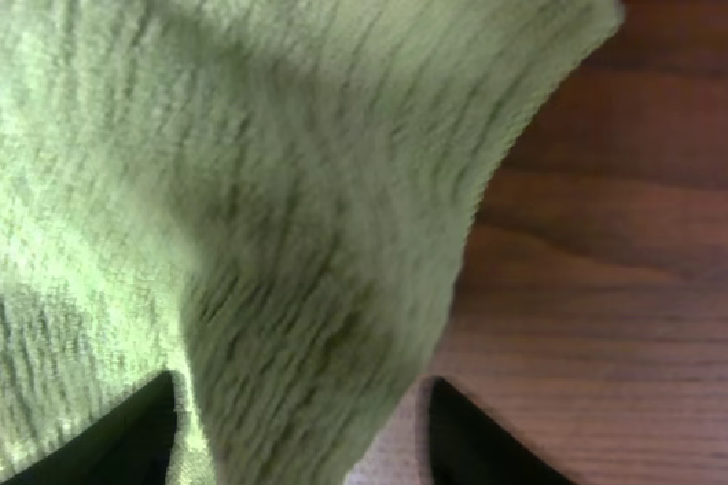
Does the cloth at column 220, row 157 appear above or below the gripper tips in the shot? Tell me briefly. In the shot, the cloth at column 220, row 157 is above the gripper tips.
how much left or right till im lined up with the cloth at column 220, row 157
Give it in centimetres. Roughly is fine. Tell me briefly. 2 centimeters left or so.
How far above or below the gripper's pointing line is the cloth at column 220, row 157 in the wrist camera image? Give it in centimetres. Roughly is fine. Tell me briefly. Moving 4 centimeters up aligns it.
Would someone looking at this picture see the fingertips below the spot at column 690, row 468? No.
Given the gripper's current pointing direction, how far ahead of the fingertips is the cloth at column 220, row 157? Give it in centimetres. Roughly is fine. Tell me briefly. About 5 centimeters.
